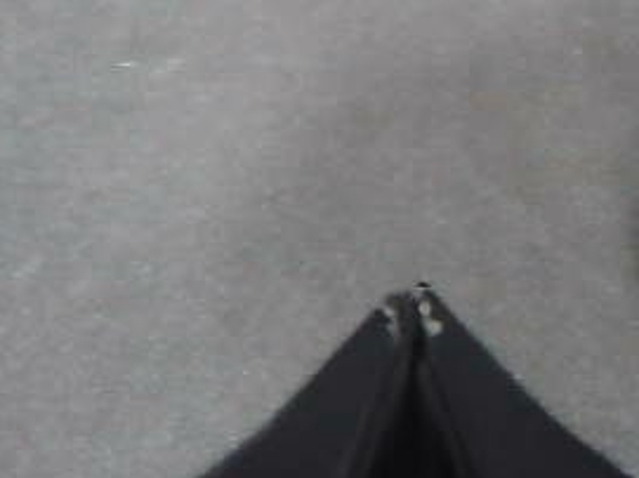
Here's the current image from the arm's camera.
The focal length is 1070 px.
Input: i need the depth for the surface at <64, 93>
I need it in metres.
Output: 0.399m.
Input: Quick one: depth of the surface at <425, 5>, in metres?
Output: 0.441m.
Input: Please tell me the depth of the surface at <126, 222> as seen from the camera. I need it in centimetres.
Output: 33.9cm.
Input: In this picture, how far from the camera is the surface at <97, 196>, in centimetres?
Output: 35.1cm.
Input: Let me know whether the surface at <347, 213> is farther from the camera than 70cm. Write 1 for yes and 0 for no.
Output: 0
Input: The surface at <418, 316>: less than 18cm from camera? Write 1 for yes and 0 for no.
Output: 1
